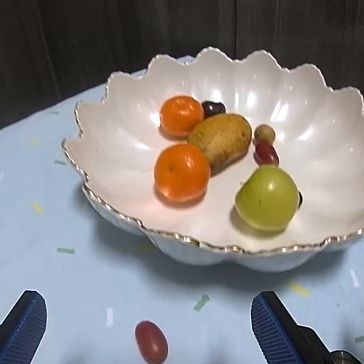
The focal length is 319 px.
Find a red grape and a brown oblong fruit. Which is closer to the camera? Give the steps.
Red grape: at (151, 341), depth: about 18.5 cm
Brown oblong fruit: at (221, 142), depth: about 26.9 cm
Depths: 18.5 < 26.9
Closer: red grape
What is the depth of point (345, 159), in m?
0.257
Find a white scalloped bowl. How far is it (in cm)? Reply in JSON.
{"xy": [334, 149], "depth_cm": 27.3}
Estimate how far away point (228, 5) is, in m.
0.411
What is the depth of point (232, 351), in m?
0.185
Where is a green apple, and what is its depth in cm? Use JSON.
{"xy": [267, 198], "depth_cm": 20.7}
